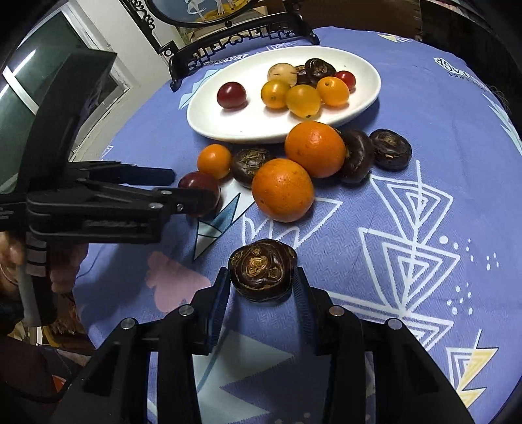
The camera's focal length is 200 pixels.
In the displayed image, does the white plate at (251,124) lie down or up relative to the dark chestnut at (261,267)?
[a] down
[b] up
[b] up
Does the mandarin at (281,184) measure more than 30 mm in width?
[a] No
[b] Yes
[b] Yes
To reach where the white plate at (251,124) sits, must the dark chestnut move closer to the camera or farther from the camera?
[a] farther
[b] closer
[a] farther
In the image, going from the dark chestnut to the mandarin, is the direction up or down?
[a] up
[b] down
[a] up
to bring the mandarin to the white plate at (251,124), closer to camera or farther from camera?
[a] farther
[b] closer
[a] farther
